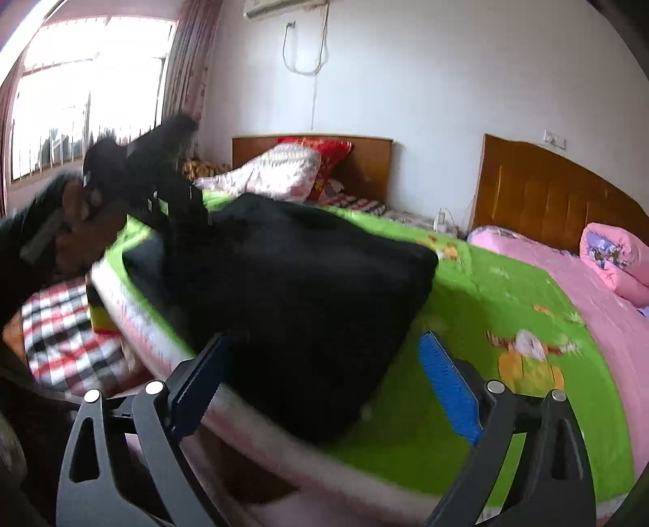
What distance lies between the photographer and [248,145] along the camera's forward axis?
6.596 feet

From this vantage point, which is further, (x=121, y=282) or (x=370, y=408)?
(x=121, y=282)

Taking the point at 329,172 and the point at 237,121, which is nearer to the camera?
the point at 329,172

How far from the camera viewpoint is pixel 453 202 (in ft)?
4.907

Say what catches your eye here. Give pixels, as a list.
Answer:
- pink quilt (568, 291)
- rolled pink blanket (612, 260)
- checked cloth (61, 332)
- wooden headboard (543, 195)

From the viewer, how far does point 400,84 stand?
1325mm

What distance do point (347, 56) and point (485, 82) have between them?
102.0 centimetres

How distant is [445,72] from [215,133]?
7.203 feet

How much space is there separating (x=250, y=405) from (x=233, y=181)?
5.593ft

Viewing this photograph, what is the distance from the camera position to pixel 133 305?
0.686 feet

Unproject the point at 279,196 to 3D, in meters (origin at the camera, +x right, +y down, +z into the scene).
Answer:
(-0.249, -0.385, 1.268)

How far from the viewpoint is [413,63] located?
121.4 cm

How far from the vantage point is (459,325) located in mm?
237

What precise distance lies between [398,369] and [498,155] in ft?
5.211

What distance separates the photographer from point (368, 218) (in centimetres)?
61.6

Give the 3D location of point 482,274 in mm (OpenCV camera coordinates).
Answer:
(272, 9, 379)

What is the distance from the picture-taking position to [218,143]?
7.135 feet

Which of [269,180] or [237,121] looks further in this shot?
[237,121]
